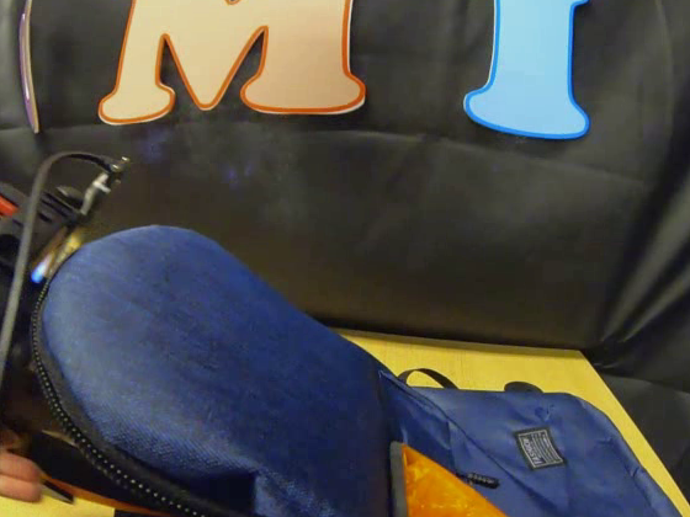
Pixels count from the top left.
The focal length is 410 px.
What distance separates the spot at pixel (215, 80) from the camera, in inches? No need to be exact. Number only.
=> 18
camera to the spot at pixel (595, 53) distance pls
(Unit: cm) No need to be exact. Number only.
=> 41
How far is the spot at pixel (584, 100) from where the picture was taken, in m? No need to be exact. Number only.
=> 0.43
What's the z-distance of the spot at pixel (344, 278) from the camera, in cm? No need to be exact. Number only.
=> 55
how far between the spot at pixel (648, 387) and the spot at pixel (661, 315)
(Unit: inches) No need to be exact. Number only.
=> 7
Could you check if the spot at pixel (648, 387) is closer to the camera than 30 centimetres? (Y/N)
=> N
